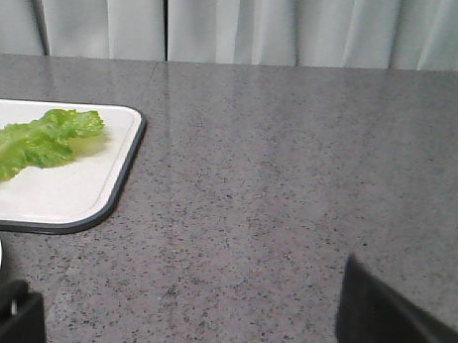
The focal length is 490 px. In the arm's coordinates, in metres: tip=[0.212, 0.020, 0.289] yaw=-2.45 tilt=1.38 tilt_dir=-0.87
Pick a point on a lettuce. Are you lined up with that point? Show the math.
Lettuce: at (32, 144)
Where the gripper would land if it went straight down: below the picture
Offset right in the picture: about -0.161 m
Offset up in the picture: about 0.366 m
Picture right, in the arm's axes = (cos(yaw), sin(yaw)) = (cos(-2.45), sin(-2.45)) = (-0.770, -0.638)
Picture up, in the arm's axes = (-sin(yaw), cos(yaw)) = (0.638, -0.770)
Move = offset right * picture right + offset up * picture up = -0.161 * (-0.770, -0.638) + 0.366 * (0.638, -0.770) = (0.357, -0.179) m
New position = tip + move = (0.212, 0.020) + (0.357, -0.179) = (0.569, -0.159) m
Distance to move = sqrt(0.357^2 + (-0.179)^2) = 0.399 m
Lined up (within 0.02 m)? 0.399 >= 0.02, so no
